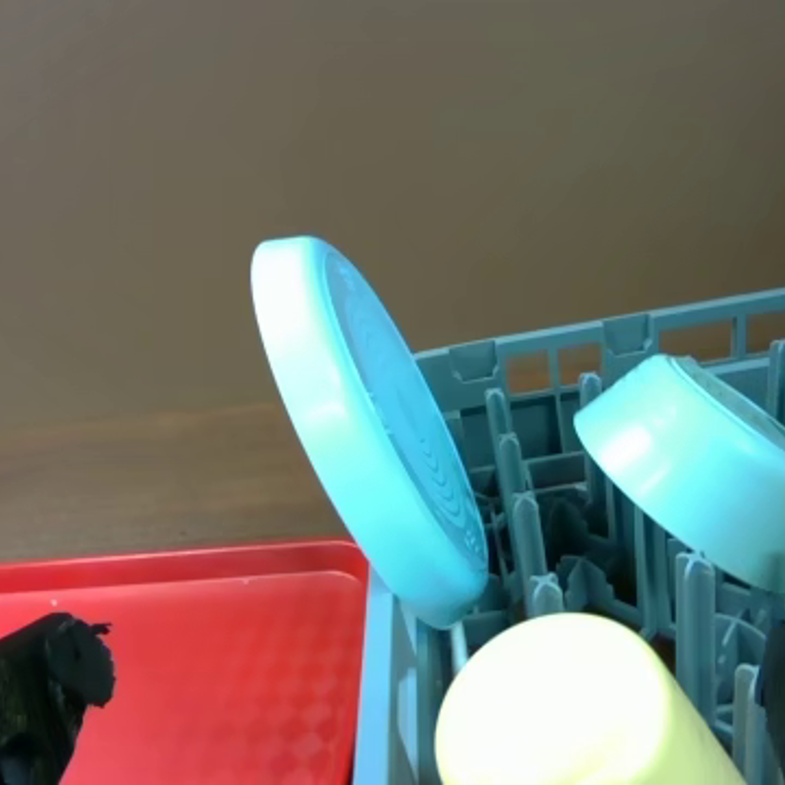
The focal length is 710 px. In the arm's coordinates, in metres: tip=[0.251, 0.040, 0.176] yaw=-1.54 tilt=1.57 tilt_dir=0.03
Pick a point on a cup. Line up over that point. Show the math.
Cup: pixel (574, 709)
Spot straight below the gripper: below the picture
Gap right in the picture ≈ 0.022 m
Gap up in the picture ≈ 0.037 m
Picture right, in the arm's axes = (cos(yaw), sin(yaw)) = (cos(-1.54), sin(-1.54)) = (0.031, -1.000)
Picture up, in the arm's axes = (-sin(yaw), cos(yaw)) = (1.000, 0.031)
Move = gap right × picture right + gap up × picture up = 0.022 × (0.031, -1.000) + 0.037 × (1.000, 0.031) = (0.038, -0.021) m
New position = tip + move = (0.251, 0.040) + (0.038, -0.021) = (0.289, 0.019) m
Distance to move = √(0.038² + (-0.021)²) = 0.043 m
Already lined up (within 0.02 m)? 0.043 ≥ 0.02, so no
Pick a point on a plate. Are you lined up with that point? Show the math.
Plate: pixel (367, 426)
Spot straight below the gripper: below the picture
Gap right in the picture ≈ -0.019 m
Gap up in the picture ≈ 0.099 m
Picture right, in the arm's axes = (cos(yaw), sin(yaw)) = (cos(-1.54), sin(-1.54)) = (0.031, -1.000)
Picture up, in the arm's axes = (-sin(yaw), cos(yaw)) = (1.000, 0.031)
Move = gap right × picture right + gap up × picture up = -0.019 × (0.031, -1.000) + 0.099 × (1.000, 0.031) = (0.098, 0.022) m
New position = tip + move = (0.251, 0.040) + (0.098, 0.022) = (0.349, 0.062) m
Distance to move = √(0.098² + 0.022²) = 0.100 m
Lined up (within 0.02 m)? 0.100 ≥ 0.02, so no
